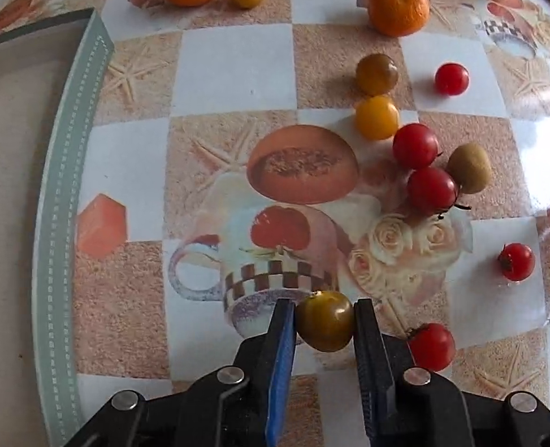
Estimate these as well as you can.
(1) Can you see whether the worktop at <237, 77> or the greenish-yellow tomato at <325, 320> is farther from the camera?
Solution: the worktop
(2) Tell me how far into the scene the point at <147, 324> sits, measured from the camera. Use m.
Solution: 0.146 m
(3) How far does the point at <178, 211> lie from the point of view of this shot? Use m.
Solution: 0.158 m
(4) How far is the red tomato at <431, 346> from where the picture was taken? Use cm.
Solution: 12.8 cm
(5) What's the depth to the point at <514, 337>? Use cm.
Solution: 14.3 cm
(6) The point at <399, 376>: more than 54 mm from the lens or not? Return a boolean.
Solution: true
